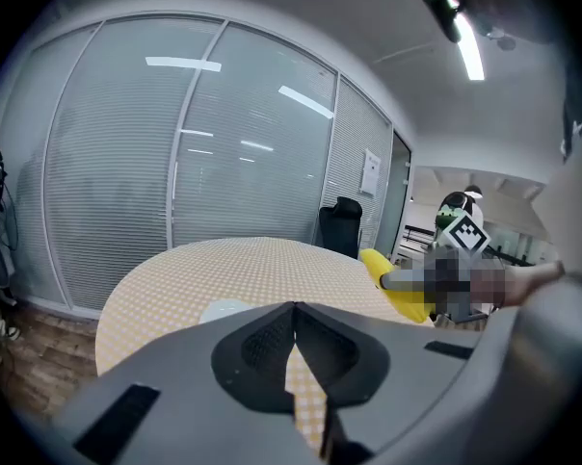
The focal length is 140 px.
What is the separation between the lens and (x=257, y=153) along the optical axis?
85.6 centimetres

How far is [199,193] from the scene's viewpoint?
0.758 meters

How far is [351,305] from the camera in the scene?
0.374 m

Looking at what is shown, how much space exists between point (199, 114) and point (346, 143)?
1183 mm

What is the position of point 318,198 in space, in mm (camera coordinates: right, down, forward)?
(229, -282, 1184)

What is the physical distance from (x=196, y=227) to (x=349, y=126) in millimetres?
1527

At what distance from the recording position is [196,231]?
0.799 meters

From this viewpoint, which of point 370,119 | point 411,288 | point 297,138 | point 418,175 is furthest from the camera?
point 418,175

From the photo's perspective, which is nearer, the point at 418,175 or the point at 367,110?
the point at 367,110

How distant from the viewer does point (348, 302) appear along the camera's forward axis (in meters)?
0.385

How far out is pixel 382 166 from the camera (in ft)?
4.966

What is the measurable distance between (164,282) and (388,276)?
0.521 meters

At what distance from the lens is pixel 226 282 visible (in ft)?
1.306

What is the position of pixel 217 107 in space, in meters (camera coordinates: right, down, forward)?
(-0.437, -0.749, 0.651)

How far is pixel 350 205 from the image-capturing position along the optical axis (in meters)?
1.130

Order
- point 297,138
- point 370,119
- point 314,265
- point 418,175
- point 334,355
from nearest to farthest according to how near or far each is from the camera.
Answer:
point 334,355
point 314,265
point 297,138
point 370,119
point 418,175

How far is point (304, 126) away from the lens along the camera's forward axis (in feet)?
3.114

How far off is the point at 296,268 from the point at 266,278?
14.9cm

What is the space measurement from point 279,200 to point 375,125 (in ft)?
4.855

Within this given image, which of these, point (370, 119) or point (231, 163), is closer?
point (231, 163)

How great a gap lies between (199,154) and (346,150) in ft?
3.887

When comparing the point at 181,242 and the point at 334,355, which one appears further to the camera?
the point at 181,242

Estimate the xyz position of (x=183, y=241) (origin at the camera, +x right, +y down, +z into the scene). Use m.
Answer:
(-0.659, 0.054, 0.773)
